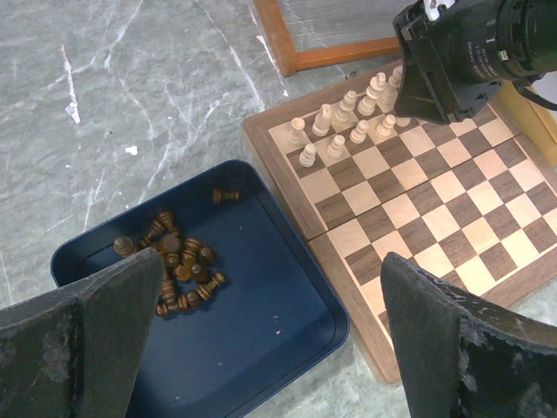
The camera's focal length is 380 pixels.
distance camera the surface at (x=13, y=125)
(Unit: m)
0.39
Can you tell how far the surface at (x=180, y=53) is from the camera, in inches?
17
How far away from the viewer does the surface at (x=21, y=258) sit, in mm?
347
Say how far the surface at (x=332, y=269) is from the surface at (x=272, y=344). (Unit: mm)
87
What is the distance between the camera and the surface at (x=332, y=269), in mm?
347
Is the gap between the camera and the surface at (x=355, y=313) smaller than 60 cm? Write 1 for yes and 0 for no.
1
